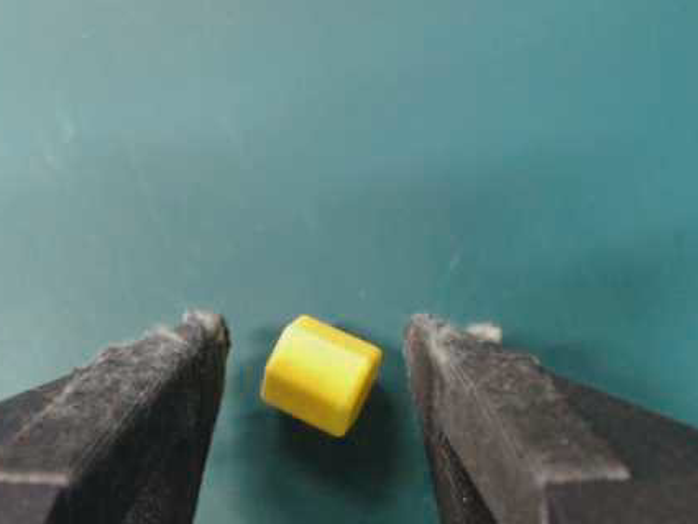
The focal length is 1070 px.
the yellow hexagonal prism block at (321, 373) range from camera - 16.1 cm
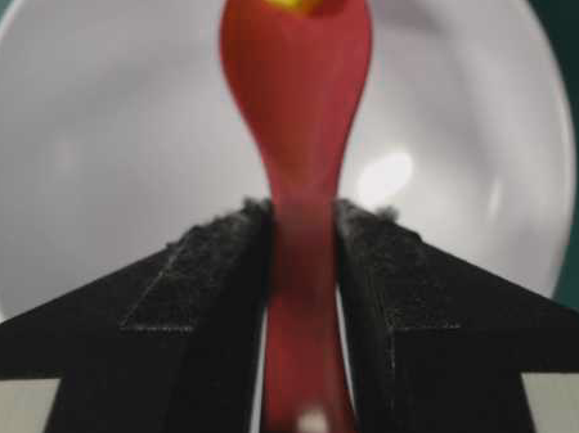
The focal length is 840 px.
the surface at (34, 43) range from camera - 24.0 cm
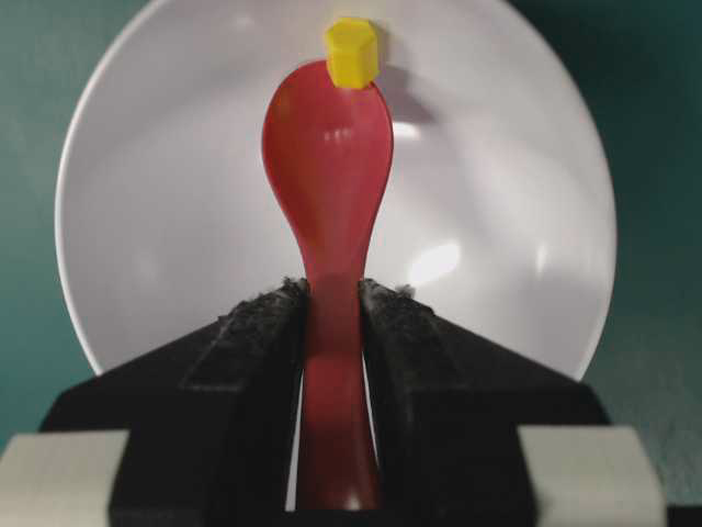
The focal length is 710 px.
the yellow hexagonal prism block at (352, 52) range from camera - 18.5 cm
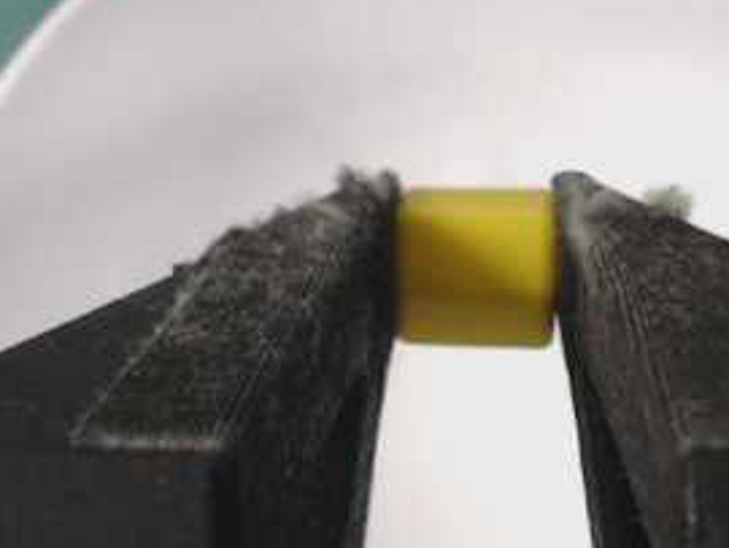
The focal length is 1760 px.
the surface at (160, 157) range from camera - 28.7 cm
